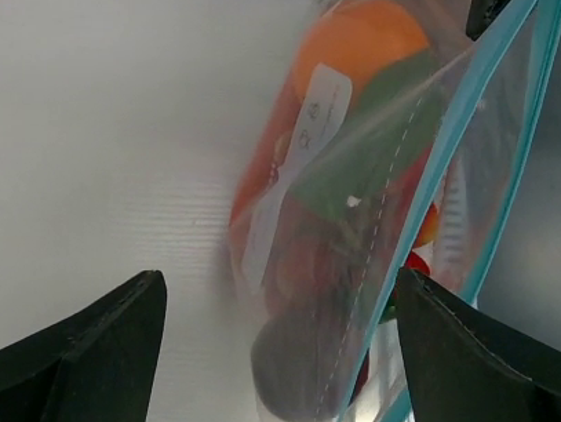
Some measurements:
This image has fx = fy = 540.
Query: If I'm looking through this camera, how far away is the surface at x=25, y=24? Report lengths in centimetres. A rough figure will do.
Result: Depth: 45 centimetres.
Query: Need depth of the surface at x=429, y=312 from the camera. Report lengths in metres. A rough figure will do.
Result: Close to 0.12 metres.
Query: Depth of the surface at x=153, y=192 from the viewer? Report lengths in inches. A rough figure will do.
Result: It's roughly 17 inches from the lens.
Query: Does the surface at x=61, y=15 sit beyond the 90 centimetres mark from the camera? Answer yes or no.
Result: no
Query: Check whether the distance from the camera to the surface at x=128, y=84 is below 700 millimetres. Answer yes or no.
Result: yes
